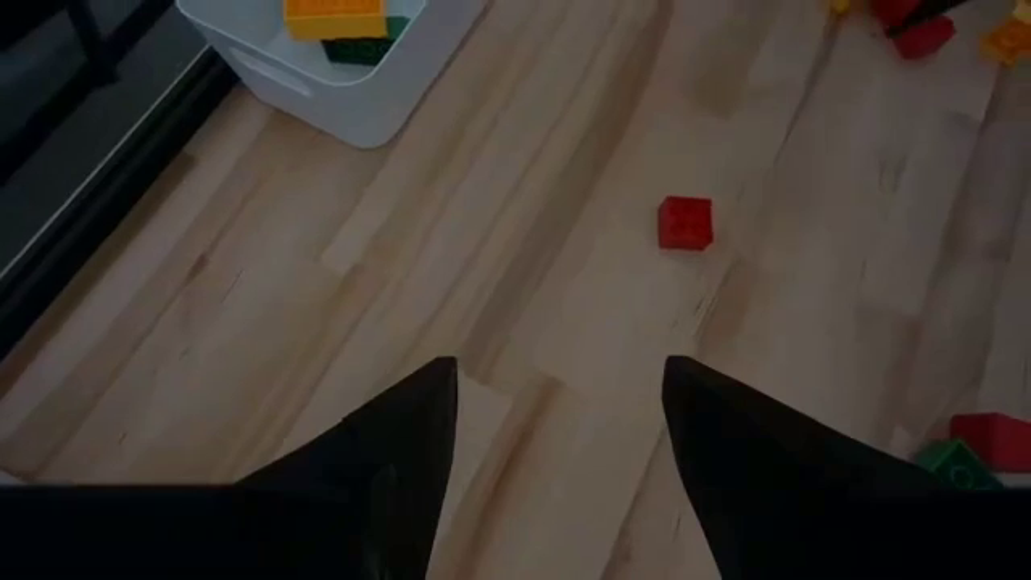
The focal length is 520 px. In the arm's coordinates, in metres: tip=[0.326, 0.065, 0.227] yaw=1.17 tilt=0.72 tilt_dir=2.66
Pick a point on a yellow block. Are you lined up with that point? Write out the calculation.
Yellow block: pixel (327, 26)
Where the gripper would land, going straight down: (511, 457)
Gap right in the picture ~ -0.130 m
Gap up in the picture ~ 0.273 m
Picture right, in the arm's axes = (cos(yaw), sin(yaw)) = (cos(1.17), sin(1.17)) = (0.390, 0.921)
Picture up, in the arm's axes = (-sin(yaw), cos(yaw)) = (-0.921, 0.390)
Move = gap right * picture right + gap up * picture up = -0.130 * (0.390, 0.921) + 0.273 * (-0.921, 0.390) = (-0.302, -0.013) m
New position = tip + move = (0.326, 0.065) + (-0.302, -0.013) = (0.024, 0.052) m
Length of the move = sqrt((-0.302)**2 + (-0.013)**2) = 0.302 m
Lined up (within 0.02 m)? 0.302 >= 0.02, so no
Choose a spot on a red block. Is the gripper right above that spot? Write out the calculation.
Red block: pixel (685, 211)
Where the gripper would land, going straight down: (511, 457)
Gap right in the picture ~ 0.118 m
Gap up in the picture ~ 0.161 m
Picture right, in the arm's axes = (cos(yaw), sin(yaw)) = (cos(1.17), sin(1.17)) = (0.390, 0.921)
Picture up, in the arm's axes = (-sin(yaw), cos(yaw)) = (-0.921, 0.390)
Move = gap right * picture right + gap up * picture up = 0.118 * (0.390, 0.921) + 0.161 * (-0.921, 0.390) = (-0.102, 0.171) m
New position = tip + move = (0.326, 0.065) + (-0.102, 0.171) = (0.224, 0.236) m
Length of the move = sqrt((-0.102)**2 + 0.171**2) = 0.199 m
Lined up (within 0.02 m)? 0.199 >= 0.02, so no
